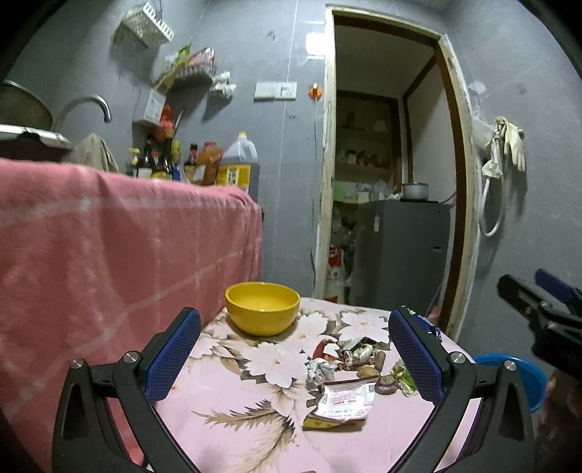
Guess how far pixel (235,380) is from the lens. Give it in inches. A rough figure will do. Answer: 9 inches
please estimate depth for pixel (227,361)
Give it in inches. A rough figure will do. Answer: 11 inches
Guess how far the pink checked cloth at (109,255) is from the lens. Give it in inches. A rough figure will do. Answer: 6 inches
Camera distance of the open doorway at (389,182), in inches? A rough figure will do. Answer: 80 inches
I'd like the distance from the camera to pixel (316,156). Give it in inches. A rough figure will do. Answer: 31 inches
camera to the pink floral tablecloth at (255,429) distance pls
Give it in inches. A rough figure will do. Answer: 7 inches
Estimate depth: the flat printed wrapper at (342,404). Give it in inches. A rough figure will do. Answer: 7 inches
